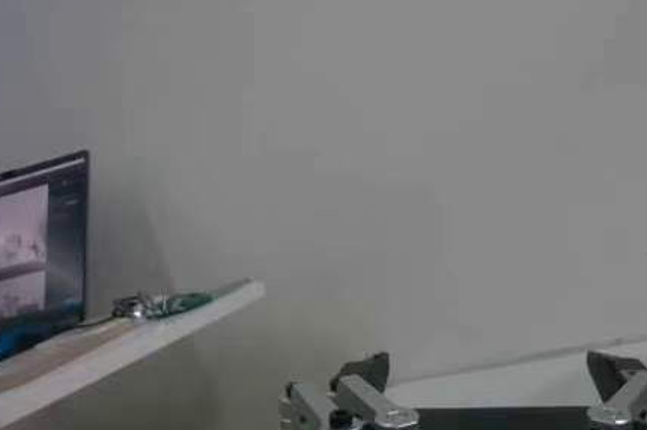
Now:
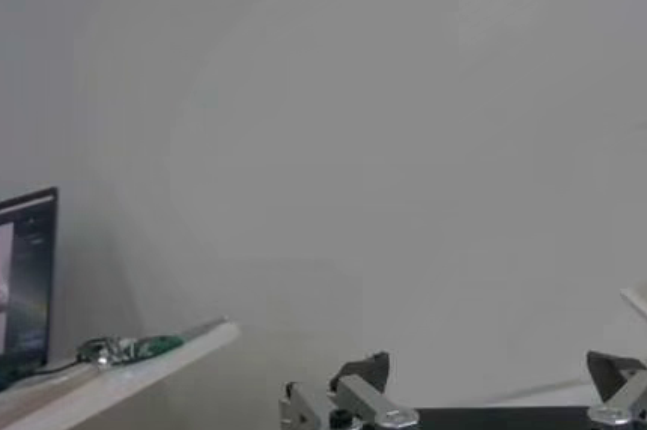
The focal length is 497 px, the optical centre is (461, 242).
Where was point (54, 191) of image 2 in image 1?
[86, 154]
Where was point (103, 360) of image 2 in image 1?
[137, 313]
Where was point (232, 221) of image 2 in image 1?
[256, 183]
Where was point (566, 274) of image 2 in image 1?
[588, 236]
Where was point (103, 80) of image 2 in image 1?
[127, 42]
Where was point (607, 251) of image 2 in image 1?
[630, 213]
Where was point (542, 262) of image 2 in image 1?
[564, 224]
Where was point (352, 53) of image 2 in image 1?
[373, 11]
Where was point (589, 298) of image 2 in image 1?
[610, 260]
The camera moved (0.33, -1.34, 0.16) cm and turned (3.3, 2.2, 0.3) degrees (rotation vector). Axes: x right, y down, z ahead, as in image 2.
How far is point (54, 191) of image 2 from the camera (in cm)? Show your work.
Same point in image 1: (86, 154)
Lens distortion: small
Without the rotation = (86, 154) rotated by (-3.3, -2.2, -0.3) degrees = (58, 183)
Disparity in y = 183 − 191 = -8 px, too small to triangulate
Depth ≈ 69.7 cm
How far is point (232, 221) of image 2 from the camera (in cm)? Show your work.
Same point in image 1: (256, 183)
Lens distortion: small
Without the rotation = (256, 183) rotated by (-3.3, -2.2, -0.3) degrees = (234, 212)
Disparity in y = 212 − 221 = -9 px, too small to triangulate
Depth ≈ 75.2 cm
